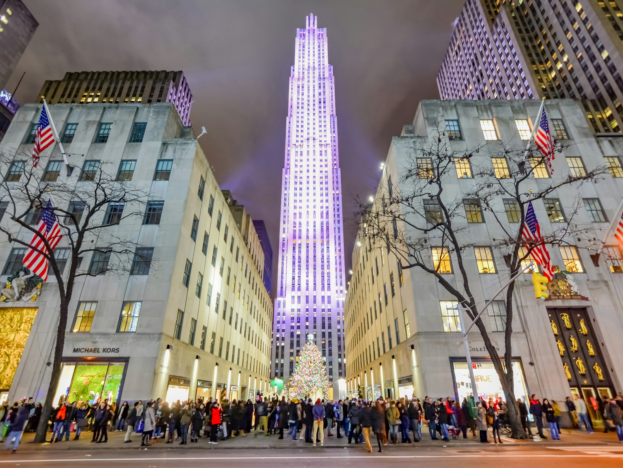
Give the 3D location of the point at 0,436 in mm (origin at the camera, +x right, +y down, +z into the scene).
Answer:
(-16368, 10624, 16838)

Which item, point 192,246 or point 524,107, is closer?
point 192,246

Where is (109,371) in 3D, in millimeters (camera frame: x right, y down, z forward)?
(-14716, 10024, 23349)

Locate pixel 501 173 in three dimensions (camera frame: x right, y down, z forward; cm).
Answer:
(1890, -605, 3218)

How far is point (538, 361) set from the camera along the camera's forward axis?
24.9 m

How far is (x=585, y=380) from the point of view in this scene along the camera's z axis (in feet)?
82.2

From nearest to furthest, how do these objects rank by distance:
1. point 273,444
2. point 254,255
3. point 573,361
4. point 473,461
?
point 473,461 < point 273,444 < point 573,361 < point 254,255

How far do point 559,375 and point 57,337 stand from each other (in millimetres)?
33723

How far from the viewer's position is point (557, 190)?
31774mm

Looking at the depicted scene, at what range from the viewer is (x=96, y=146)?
3215 cm

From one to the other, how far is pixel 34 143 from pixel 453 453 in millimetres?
43542

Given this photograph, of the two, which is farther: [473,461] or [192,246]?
[192,246]

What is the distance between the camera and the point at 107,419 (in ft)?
54.3

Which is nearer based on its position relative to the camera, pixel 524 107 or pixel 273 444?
pixel 273 444

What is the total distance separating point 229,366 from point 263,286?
28.7 metres

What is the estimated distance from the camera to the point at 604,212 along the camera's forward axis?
30.7m

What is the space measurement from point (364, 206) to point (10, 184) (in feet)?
111

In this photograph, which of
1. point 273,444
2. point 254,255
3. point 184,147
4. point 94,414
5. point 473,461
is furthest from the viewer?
point 254,255

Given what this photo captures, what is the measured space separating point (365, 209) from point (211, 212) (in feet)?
62.6

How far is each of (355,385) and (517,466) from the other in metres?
54.9

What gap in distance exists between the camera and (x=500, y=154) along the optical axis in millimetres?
32774

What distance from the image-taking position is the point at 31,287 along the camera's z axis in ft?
84.5

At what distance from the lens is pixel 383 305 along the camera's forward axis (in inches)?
1514
